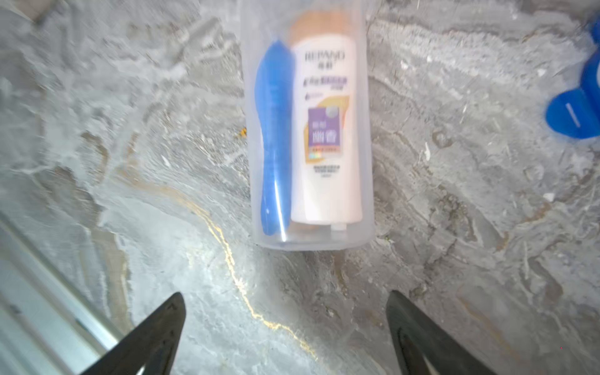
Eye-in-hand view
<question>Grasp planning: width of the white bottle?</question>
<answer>3.7 centimeters</answer>
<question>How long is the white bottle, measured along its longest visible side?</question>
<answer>10.2 centimeters</answer>
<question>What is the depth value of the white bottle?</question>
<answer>11.3 centimeters</answer>
